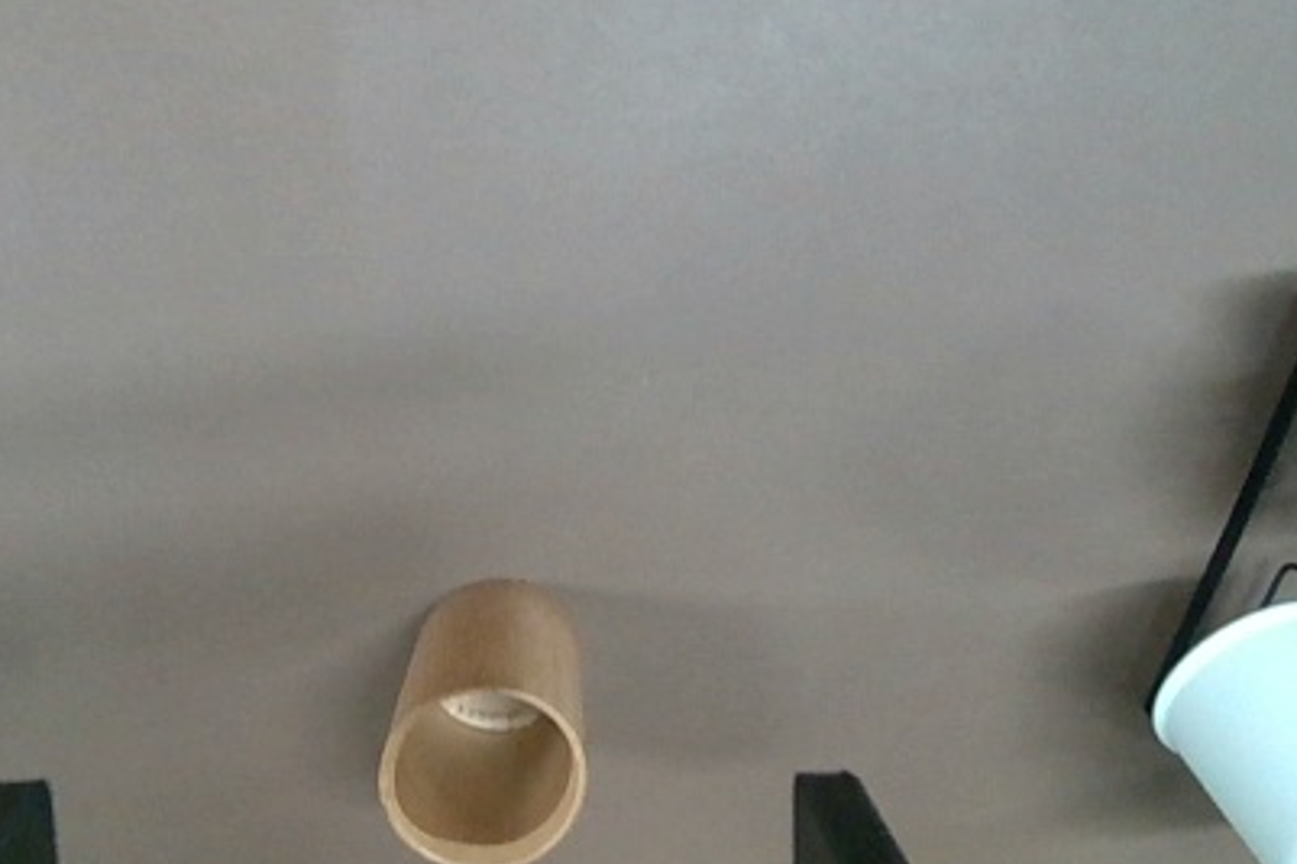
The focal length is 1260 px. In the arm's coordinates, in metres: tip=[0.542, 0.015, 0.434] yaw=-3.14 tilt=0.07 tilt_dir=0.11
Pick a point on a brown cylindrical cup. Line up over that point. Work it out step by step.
Brown cylindrical cup: at (480, 775)
Spot straight below the gripper: (545, 348)
Gap right in the picture ≈ -0.027 m
Gap up in the picture ≈ -0.184 m
Picture right, in the arm's axes = (cos(yaw), sin(yaw)) = (cos(-3.14), sin(-3.14)) = (-1.000, -0.002)
Picture up, in the arm's axes = (-sin(yaw), cos(yaw)) = (0.002, -1.000)
Move = gap right · picture right + gap up · picture up = -0.027 · (-1.000, -0.002) + (-0.184) · (0.002, -1.000) = (0.027, 0.184) m
Target = tip + move = (0.542, 0.015) + (0.027, 0.184) = (0.569, 0.199) m
Length of the move = √(0.027² + 0.184²) = 0.186 m
Lined up before moving (within 0.02 m)? 0.186 ≥ 0.02, so no
